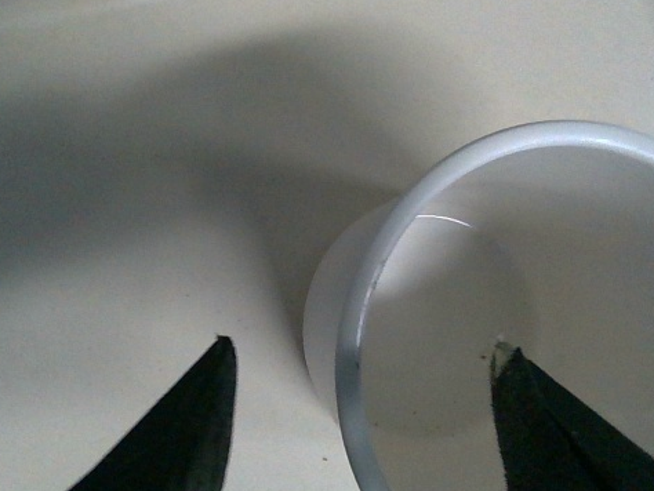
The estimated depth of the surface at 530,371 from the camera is ninety-one millimetres.
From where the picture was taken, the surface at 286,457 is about one hundred eighty millimetres away.
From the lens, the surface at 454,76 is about two hundred six millimetres away.
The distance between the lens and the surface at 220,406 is eighty-six millimetres.
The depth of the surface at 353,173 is one hundred ninety-five millimetres.
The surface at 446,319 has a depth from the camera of one hundred ninety-one millimetres.
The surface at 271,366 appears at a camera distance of one hundred eighty-three millimetres.
